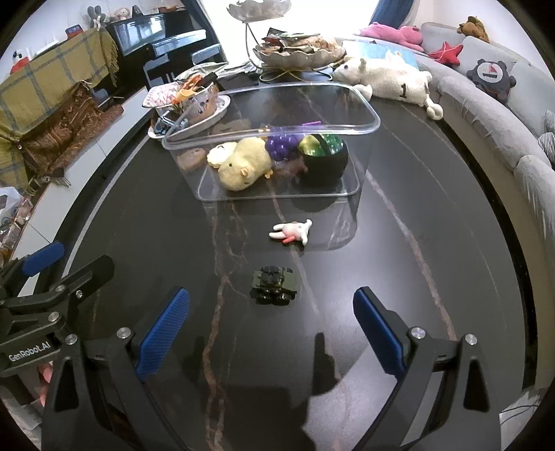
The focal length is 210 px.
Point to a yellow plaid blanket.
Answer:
(52, 69)

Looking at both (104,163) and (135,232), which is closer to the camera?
(135,232)

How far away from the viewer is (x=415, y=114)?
0.363m

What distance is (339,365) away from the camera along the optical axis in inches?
5.66

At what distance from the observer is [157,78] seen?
1.505 m

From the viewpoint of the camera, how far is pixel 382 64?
359mm

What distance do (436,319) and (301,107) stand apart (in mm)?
327

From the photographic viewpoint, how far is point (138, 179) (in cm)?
34.1

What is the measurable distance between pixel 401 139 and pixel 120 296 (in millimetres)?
494

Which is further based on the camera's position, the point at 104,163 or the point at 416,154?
the point at 104,163

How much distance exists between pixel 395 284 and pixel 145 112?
6.059ft

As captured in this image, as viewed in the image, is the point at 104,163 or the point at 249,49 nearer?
the point at 249,49

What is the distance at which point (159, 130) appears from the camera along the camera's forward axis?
1.254ft

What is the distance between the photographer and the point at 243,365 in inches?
6.10

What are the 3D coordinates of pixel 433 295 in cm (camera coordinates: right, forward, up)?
(16.2, 16.0, -6.9)

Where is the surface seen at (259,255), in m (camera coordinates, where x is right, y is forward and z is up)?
(-0.012, 0.217, -0.030)

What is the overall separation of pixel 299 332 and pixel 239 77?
2.105 ft

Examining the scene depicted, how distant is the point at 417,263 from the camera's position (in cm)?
18.3
